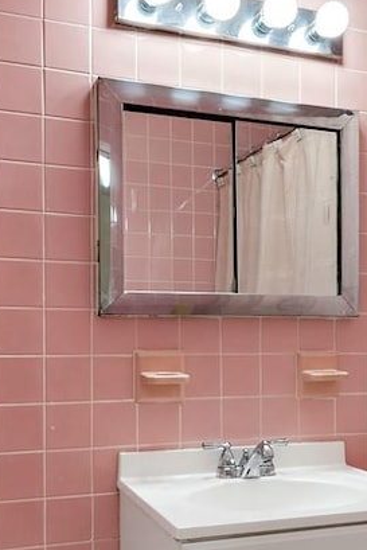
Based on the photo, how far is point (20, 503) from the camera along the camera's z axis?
1.61 meters

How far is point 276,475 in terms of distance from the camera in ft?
5.80

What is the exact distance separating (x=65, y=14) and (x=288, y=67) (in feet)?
1.91

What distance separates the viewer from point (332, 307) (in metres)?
1.88

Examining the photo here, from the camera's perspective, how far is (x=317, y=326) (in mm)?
1909

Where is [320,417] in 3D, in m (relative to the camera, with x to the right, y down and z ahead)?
(0.37, 0.39, 1.89)

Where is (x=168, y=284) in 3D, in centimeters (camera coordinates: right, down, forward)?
(-3, 3, 175)

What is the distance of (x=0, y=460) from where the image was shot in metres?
1.61

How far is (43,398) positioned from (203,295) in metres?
0.46

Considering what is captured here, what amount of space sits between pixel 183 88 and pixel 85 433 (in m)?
0.88

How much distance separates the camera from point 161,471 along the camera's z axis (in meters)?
1.71

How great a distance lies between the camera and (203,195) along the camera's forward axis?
71.5 inches

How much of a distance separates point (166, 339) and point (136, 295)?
0.15 meters

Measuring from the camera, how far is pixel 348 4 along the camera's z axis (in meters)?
2.04

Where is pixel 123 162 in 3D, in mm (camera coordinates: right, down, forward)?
(-141, -259, 1744)

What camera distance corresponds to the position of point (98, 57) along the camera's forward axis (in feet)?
5.89

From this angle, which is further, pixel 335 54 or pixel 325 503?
pixel 335 54

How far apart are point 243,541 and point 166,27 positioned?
1.24m

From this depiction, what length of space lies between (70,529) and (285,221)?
3.09 feet
